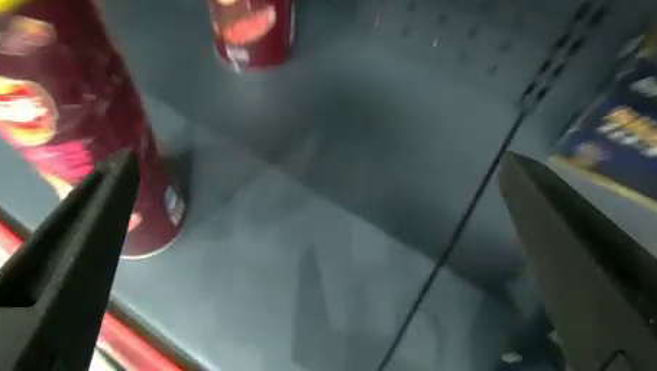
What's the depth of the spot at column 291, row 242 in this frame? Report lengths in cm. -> approx. 32.9 cm
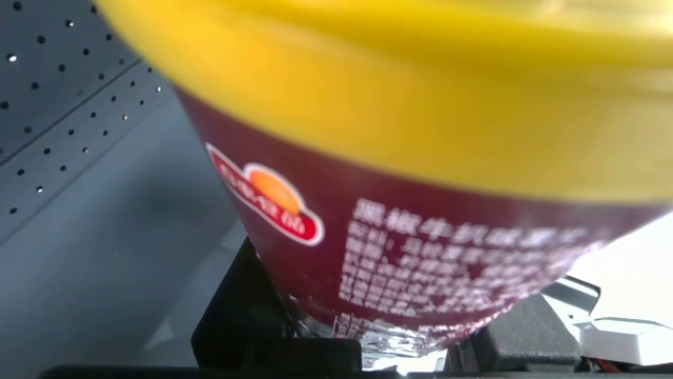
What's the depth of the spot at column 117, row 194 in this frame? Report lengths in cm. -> approx. 32.0 cm
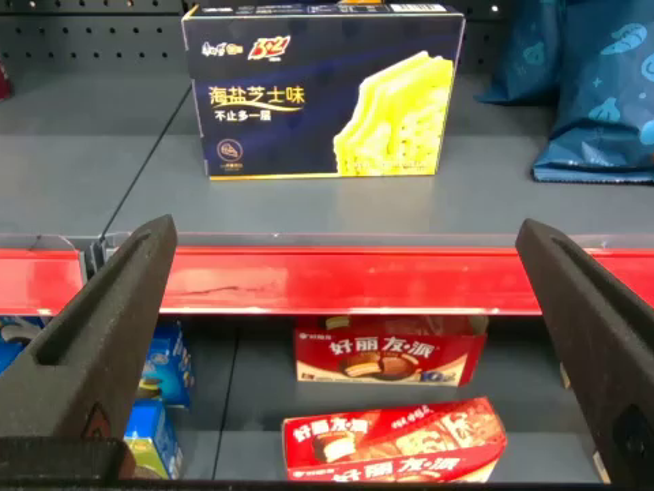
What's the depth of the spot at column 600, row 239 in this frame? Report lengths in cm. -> approx. 27.7 cm
